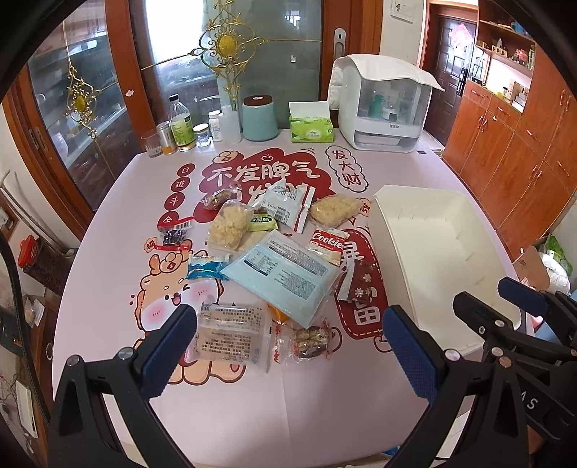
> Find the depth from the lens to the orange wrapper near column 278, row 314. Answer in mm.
approximately 302mm
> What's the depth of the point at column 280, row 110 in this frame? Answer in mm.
approximately 667mm
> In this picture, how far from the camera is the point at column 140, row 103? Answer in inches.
approximately 20.5in
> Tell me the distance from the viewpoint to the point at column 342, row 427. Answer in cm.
approximately 21.9cm
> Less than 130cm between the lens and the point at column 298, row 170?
yes
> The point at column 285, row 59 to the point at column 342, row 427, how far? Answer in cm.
approximately 89.1cm
